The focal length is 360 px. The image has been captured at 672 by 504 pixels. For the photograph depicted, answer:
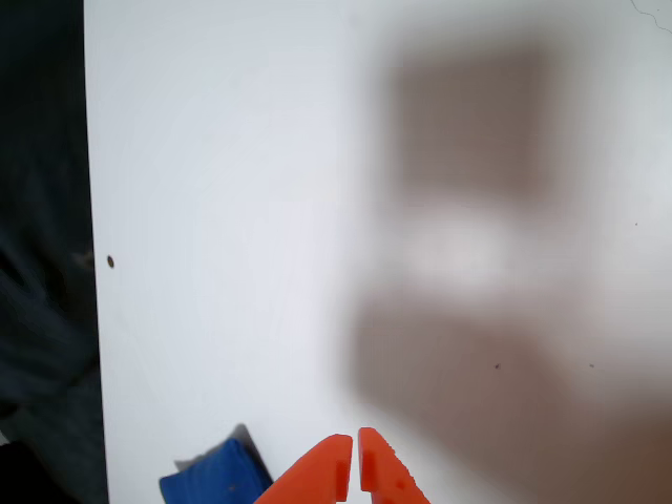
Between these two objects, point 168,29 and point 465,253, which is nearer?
point 465,253

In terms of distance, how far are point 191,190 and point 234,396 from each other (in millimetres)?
101

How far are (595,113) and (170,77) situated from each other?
0.151m

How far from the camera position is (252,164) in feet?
0.451

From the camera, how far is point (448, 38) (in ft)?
0.271

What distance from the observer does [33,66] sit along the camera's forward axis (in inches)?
10.29

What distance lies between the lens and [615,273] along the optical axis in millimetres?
72

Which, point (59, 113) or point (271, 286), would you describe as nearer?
point (271, 286)

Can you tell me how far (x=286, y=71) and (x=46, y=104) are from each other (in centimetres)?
26.7

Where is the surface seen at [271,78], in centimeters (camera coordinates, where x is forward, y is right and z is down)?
(12.3, -2.1, -6.0)

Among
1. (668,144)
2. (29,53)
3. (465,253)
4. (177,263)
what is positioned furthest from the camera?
(29,53)

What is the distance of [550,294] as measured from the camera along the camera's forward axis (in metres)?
0.079

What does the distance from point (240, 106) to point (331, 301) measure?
3.09 inches

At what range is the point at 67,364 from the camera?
453 mm

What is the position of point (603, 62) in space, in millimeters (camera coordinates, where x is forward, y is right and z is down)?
(67, 50, -36)

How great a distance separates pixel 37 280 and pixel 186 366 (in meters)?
0.261

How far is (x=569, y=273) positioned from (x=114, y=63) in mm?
199

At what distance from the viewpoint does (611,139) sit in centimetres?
6.9

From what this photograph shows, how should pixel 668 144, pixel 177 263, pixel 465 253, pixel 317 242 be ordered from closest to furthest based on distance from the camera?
pixel 668 144 < pixel 465 253 < pixel 317 242 < pixel 177 263

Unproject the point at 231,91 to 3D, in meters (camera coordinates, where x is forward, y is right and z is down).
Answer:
(0.135, -0.038, -0.061)

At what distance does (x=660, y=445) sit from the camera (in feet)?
0.237

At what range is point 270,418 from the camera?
0.552ft

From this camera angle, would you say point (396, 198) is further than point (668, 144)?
Yes
